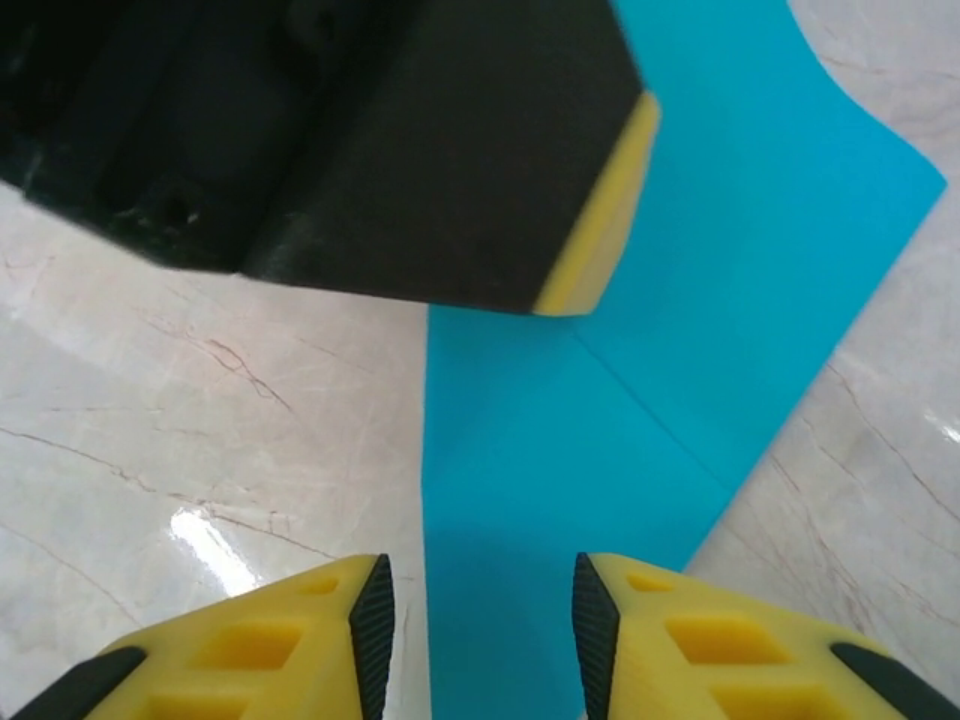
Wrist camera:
From where the picture was taken, the thin teal-blue paper sheet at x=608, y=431 is about 0.138 m away.
Centering the tool tip on the thin teal-blue paper sheet calls for a sideways translation of 0.030 m to the right.
